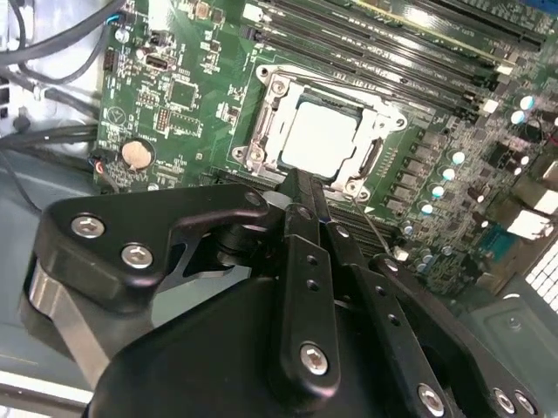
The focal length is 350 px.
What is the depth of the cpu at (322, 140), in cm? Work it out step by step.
Actual size ≈ 4.6 cm
Edge pixels: (290, 129), (353, 152)
Size in the image = √((353 − 290)² + (152 − 129)²) = 67 px
Depth = focal length × actual size / size in the image = 350 × 4.6 / 67 = 24.0 cm
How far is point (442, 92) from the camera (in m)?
0.218
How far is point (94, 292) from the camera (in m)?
0.066
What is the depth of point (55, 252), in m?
0.066
